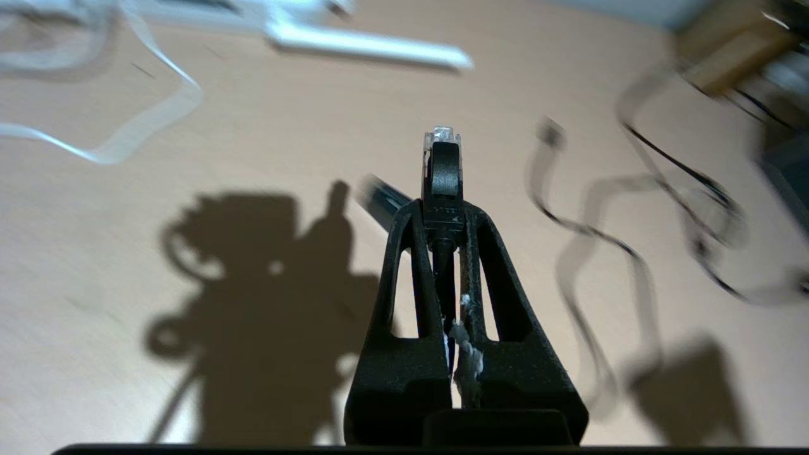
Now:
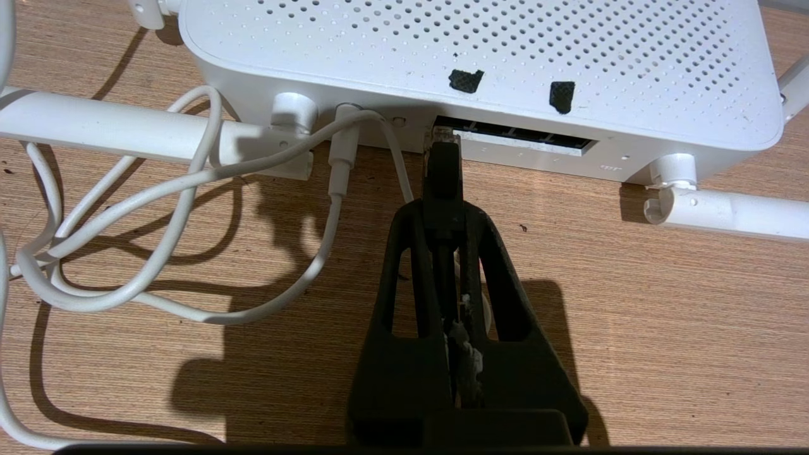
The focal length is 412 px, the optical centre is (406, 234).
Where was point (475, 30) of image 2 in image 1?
out of view
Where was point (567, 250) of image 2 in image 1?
[257, 87]
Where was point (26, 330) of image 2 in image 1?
out of view
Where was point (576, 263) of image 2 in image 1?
[262, 92]
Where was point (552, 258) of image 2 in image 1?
[249, 90]
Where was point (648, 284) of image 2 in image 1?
[300, 101]
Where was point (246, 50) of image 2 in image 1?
out of view
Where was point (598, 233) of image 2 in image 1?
[274, 80]
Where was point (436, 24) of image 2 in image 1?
out of view
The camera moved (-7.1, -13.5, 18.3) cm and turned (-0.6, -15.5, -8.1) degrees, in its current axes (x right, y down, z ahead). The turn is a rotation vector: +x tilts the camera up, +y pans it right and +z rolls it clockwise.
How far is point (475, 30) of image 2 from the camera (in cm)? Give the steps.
Same point in image 1: out of view, so can't triangulate
Depth by eye ≈ 12.9 cm
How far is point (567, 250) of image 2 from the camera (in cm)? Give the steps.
Same point in image 1: (257, 87)
Lens distortion: small
Without the rotation = (257, 87) rotated by (0.6, 15.5, 8.1) degrees = (395, 79)
Disparity in x = 395 - 567 = -172 px
Pixels from centre = 395 - 406 = -11 px
Depth = (focal length * move right - pixels from centre * move ahead) / disparity = (412 * (-7.1) - (-11) * 18.3) / (-172) = (-2925.2 - (-201.3)) / (-172) = -2723.9 / (-172) = 15.8 cm
